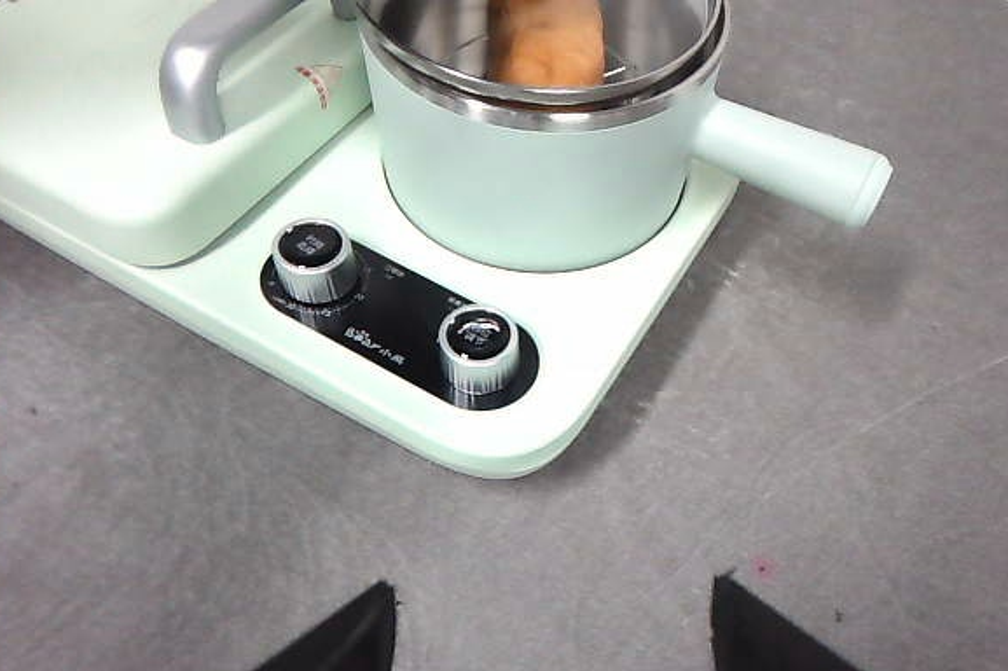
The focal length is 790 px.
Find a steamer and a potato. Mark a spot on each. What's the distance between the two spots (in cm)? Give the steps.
Steamer: pixel (540, 175), depth ≈ 31.7 cm
Potato: pixel (547, 39), depth ≈ 32.8 cm
Offset in the image plane ≈ 5.9 cm
Depth offset = 32.8 - 31.7 = 1.1 cm
Straight-line distance = √(offset in the image plane² + depth offset²) = √(5.9² + 1.1²) = 6.0 cm
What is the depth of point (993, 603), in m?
0.357
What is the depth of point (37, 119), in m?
0.348
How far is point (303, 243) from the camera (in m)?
0.338
